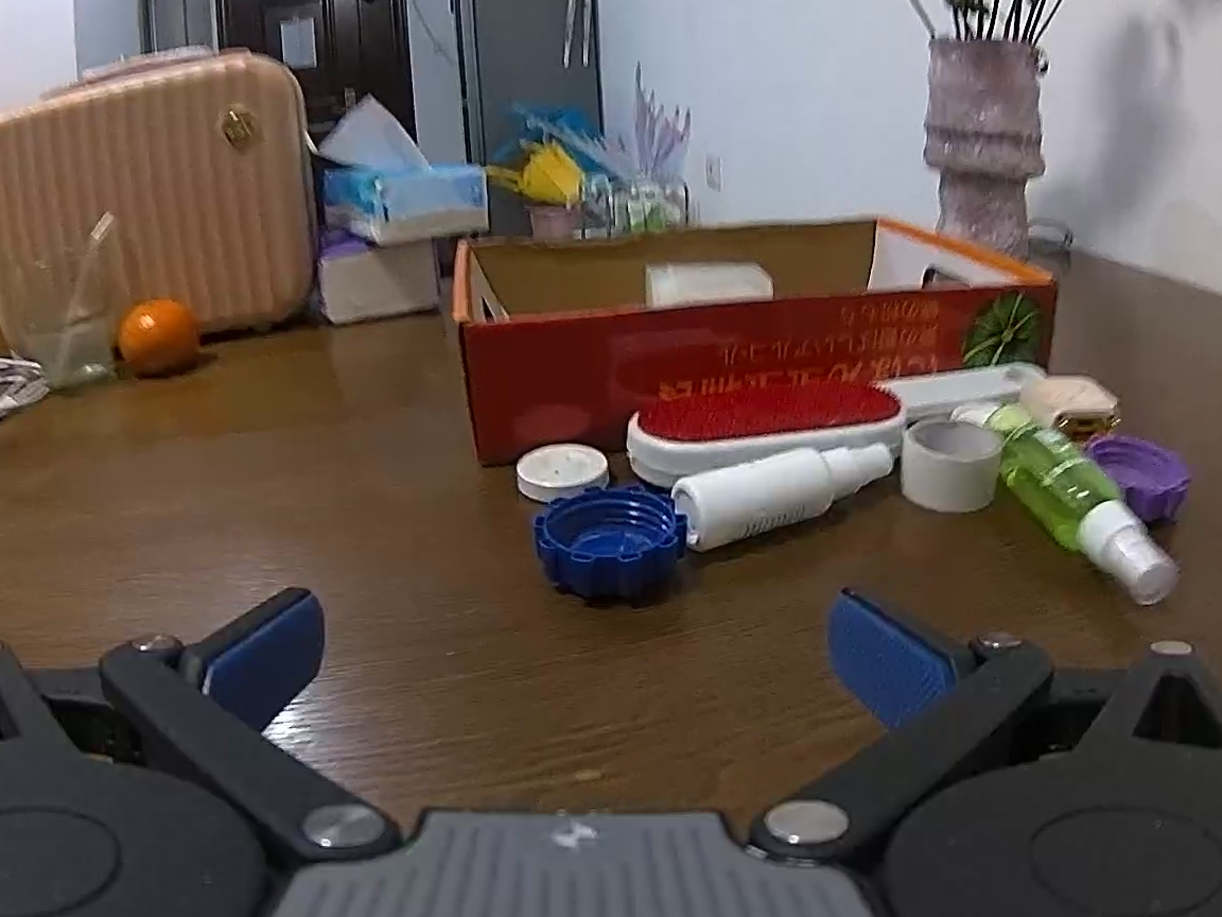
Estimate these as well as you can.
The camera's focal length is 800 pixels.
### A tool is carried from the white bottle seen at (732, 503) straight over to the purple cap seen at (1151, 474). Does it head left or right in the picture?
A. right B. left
A

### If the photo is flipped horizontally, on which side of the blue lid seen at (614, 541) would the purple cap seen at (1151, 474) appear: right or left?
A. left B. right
A

